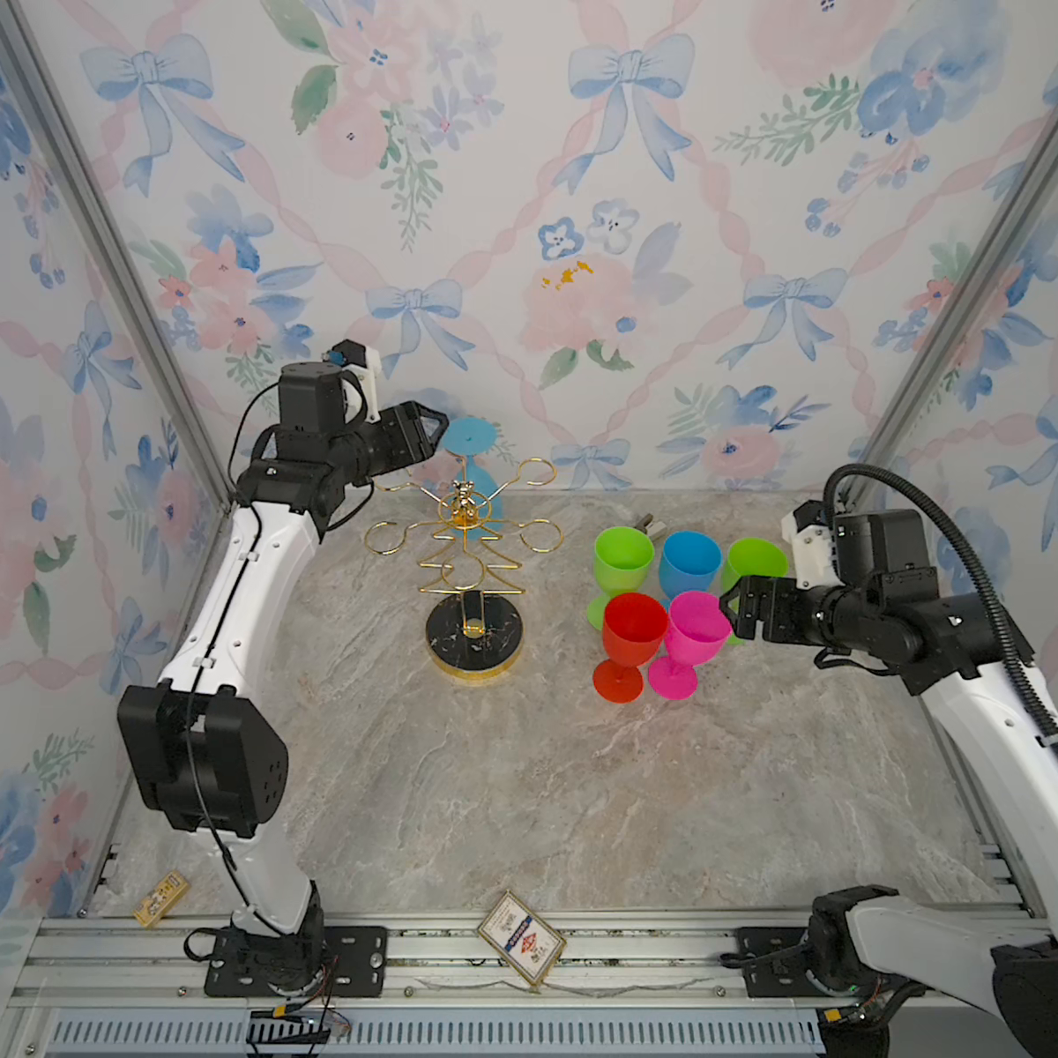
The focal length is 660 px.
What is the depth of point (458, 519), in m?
0.808
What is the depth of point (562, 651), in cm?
102.7
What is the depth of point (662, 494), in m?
1.248
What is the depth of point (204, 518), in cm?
122.6
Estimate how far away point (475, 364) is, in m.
1.065
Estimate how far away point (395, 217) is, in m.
0.886
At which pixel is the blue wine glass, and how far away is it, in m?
(689, 561), 0.930 m
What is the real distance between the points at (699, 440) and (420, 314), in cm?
53.8
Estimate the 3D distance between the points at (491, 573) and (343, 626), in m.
0.292
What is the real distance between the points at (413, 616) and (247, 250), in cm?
58.1
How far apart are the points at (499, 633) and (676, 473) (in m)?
0.488
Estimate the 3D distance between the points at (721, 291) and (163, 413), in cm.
89.4
